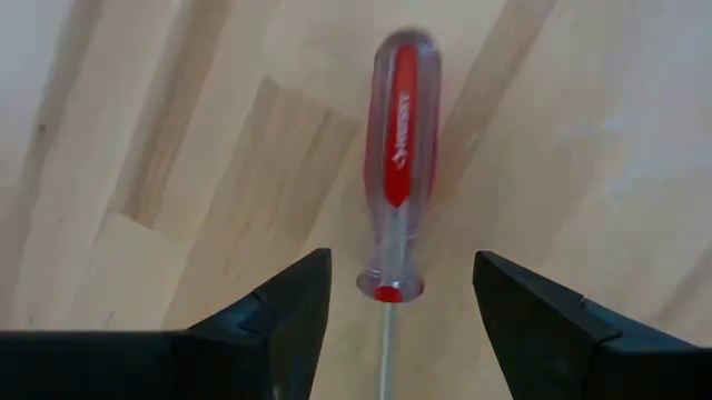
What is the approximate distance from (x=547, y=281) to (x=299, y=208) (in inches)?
3.81

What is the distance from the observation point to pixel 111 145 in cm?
15.4

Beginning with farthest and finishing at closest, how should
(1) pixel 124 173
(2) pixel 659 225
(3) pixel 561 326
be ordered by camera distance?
(1) pixel 124 173, (2) pixel 659 225, (3) pixel 561 326

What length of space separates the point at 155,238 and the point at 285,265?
60 mm

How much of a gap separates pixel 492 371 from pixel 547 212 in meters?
0.069

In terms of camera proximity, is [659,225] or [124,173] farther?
[124,173]

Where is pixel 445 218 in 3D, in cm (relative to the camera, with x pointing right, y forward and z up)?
(3.4, 14.1, -0.6)

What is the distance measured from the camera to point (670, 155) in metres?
0.129

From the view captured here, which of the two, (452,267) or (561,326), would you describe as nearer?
(561,326)

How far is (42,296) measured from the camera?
0.168 m

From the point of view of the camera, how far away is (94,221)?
0.160m

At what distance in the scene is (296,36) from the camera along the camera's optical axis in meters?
0.139

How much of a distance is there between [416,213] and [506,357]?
0.058 m

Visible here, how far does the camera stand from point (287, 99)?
14.2 centimetres

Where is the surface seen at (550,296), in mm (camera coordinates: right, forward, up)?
(39, 72, -19)

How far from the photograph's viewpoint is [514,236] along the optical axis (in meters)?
0.139

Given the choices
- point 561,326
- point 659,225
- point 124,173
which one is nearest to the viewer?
point 561,326

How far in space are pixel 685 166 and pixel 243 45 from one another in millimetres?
172

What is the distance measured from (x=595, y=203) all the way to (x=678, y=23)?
67 mm

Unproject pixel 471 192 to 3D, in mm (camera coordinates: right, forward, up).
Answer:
(43, 139, 4)

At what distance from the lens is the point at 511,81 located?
0.433 ft

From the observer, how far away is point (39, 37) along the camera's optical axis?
5.94 inches
